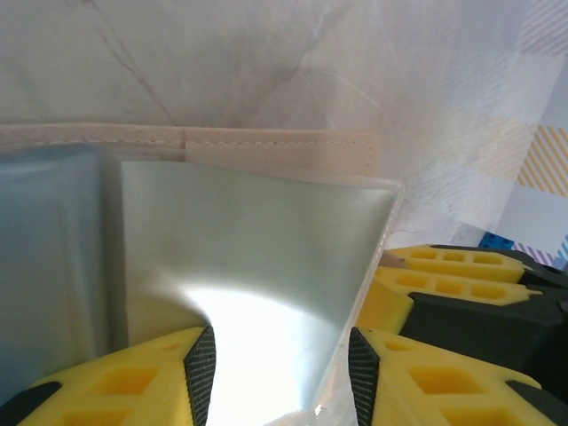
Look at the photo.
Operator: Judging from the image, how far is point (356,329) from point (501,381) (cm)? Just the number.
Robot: 3.2
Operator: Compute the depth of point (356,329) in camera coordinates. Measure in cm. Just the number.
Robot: 8.6
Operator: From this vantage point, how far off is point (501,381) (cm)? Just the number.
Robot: 6.2
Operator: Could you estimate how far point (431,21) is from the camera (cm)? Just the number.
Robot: 14.4
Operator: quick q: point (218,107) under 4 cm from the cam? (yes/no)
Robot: no
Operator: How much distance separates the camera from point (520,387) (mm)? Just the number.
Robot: 60
